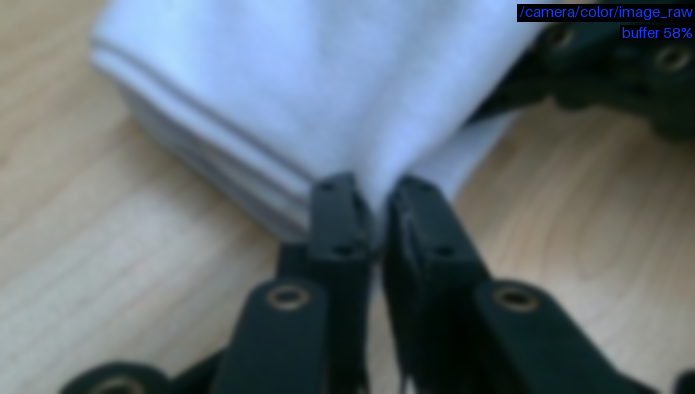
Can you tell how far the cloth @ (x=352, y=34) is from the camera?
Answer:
The depth is 9.1cm.
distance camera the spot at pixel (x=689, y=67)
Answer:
Its depth is about 9.6cm.
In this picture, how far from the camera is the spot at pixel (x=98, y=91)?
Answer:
The camera is 13.6cm from the spot at pixel (x=98, y=91).
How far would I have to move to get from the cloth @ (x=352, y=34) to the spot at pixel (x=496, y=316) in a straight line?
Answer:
It comes to 5.4cm.
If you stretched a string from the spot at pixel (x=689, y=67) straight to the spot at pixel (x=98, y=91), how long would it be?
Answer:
About 13.6cm, straight-line.
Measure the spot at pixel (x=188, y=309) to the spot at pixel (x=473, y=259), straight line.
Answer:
Estimated: 7.0cm.
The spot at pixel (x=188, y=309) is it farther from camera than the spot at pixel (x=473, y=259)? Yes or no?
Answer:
yes
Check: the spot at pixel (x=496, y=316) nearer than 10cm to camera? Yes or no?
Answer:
yes
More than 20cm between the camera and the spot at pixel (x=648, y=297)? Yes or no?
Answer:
no
